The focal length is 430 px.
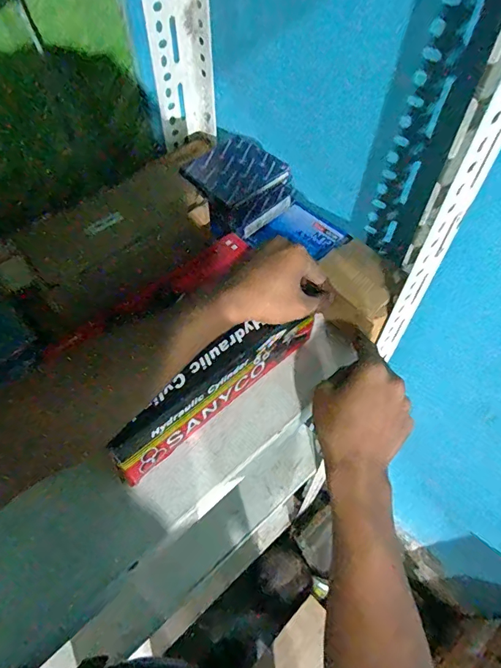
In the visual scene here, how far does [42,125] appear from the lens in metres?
0.51

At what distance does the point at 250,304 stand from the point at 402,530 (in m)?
0.86

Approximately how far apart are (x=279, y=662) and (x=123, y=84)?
4.058 ft

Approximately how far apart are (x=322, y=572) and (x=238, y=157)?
1.05 m

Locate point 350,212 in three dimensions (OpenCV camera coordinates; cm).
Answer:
(12.4, -15.2, 54.1)

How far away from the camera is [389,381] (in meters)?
0.38

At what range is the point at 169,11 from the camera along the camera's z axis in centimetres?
50.5

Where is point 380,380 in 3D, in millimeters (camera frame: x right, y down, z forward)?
(114, 41, 380)

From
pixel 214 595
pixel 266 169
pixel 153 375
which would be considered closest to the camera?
pixel 153 375

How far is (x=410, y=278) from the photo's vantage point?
42.0cm

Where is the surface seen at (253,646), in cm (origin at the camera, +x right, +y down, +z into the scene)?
(0.8, 78.8, 109.2)

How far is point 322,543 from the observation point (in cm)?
118.6

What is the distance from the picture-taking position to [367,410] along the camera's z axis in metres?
0.38

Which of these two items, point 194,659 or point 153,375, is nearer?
point 153,375

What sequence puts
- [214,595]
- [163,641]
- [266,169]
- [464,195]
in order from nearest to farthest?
[464,195]
[266,169]
[163,641]
[214,595]

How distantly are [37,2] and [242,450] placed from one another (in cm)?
49.6

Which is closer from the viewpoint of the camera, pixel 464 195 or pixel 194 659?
pixel 464 195

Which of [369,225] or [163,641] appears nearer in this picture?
[369,225]

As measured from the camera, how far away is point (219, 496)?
1.498ft

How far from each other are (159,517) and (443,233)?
374 mm

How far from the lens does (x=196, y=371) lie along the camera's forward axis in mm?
431

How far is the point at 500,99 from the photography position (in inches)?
10.98

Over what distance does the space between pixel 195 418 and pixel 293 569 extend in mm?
939
